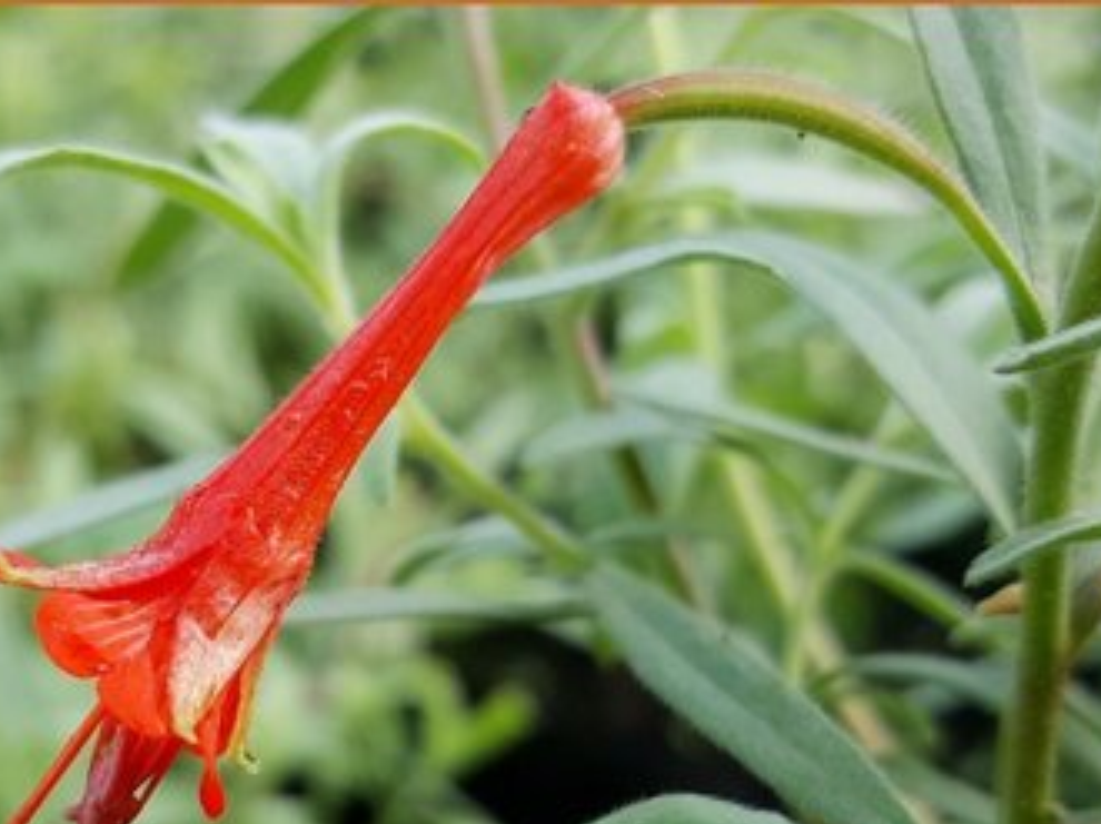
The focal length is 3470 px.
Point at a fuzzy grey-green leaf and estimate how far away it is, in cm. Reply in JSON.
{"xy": [752, 712], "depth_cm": 16.1}
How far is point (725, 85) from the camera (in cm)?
14.3
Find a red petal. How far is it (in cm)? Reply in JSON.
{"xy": [91, 572], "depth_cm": 14.4}
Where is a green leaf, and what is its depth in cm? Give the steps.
Position in the image: (865, 325)
Opposite edges: (492, 285), (1012, 425)
Size in the image = √((1012 - 492)² + (425 - 285)²) = 539 px
Real size ≈ 2.6 cm
Depth = focal length × real size / size in the image = 3470 × 2.6 / 539 = 16.7 cm
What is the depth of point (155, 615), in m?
0.143
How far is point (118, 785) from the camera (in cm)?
14.5
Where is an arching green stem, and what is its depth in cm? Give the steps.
Position in the image: (842, 131)
Opposite edges: (635, 85), (1045, 318)
Size in the image = √((1045 - 635)² + (318 - 85)²) = 472 px
Real size ≈ 2.0 cm
Depth = focal length × real size / size in the image = 3470 × 2.0 / 472 = 14.7 cm
